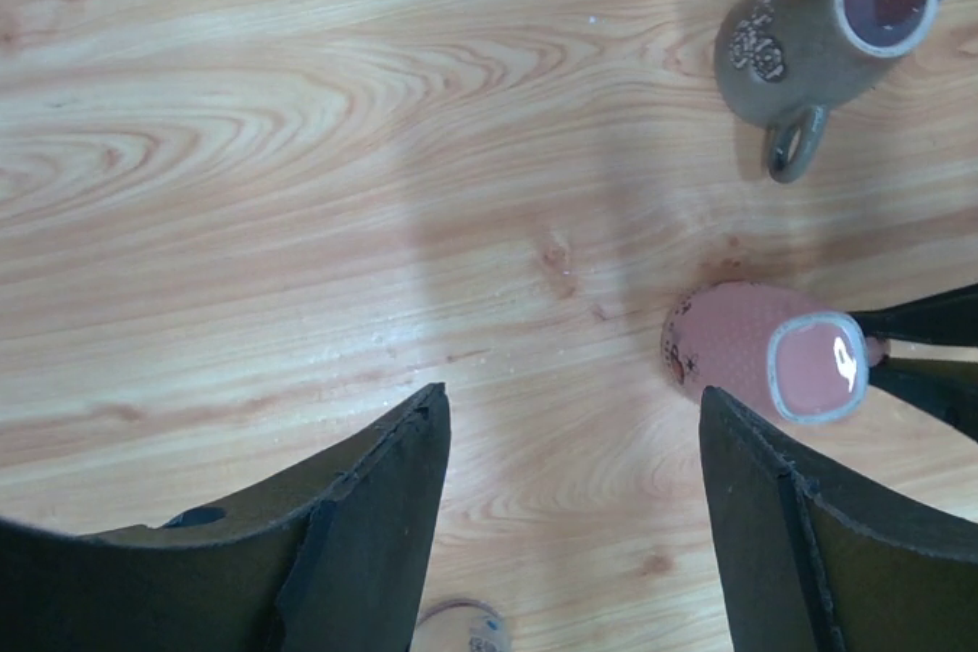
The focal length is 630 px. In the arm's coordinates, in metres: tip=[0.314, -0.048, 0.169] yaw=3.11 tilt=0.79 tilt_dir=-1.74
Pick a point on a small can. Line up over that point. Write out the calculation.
Small can: pixel (462, 636)
Spot straight below the gripper: (526, 322)
Offset right in the image ≈ -0.031 m
Offset up in the image ≈ -0.146 m
Image right, in the arm's axes = (cos(yaw), sin(yaw)) = (cos(3.11), sin(3.11)) = (-1.000, 0.032)
Image up, in the arm's axes = (-sin(yaw), cos(yaw)) = (-0.032, -1.000)
Move = offset right · image right + offset up · image up = -0.031 · (-1.000, 0.032) + (-0.146) · (-0.032, -1.000) = (0.036, 0.145) m
Goal = tip + move = (0.314, -0.048) + (0.036, 0.145) = (0.350, 0.097) m
Length of the move = √(0.036² + 0.145²) = 0.149 m
Lined up before the move (within 0.02 m)? 0.149 ≥ 0.02, so no
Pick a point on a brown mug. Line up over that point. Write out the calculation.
Brown mug: pixel (813, 38)
Spot straight below the gripper: (526, 322)
Offset right in the image ≈ 0.103 m
Offset up in the image ≈ 0.117 m
Image right, in the arm's axes = (cos(yaw), sin(yaw)) = (cos(3.11), sin(3.11)) = (-1.000, 0.032)
Image up, in the arm's axes = (-sin(yaw), cos(yaw)) = (-0.032, -1.000)
Move = offset right · image right + offset up · image up = 0.103 · (-1.000, 0.032) + 0.117 · (-0.032, -1.000) = (-0.107, -0.114) m
Goal = tip + move = (0.314, -0.048) + (-0.107, -0.114) = (0.207, -0.162) m
Length of the move = √((-0.107)² + (-0.114)²) = 0.156 m
Lined up before the move (within 0.02 m)? 0.156 ≥ 0.02, so no
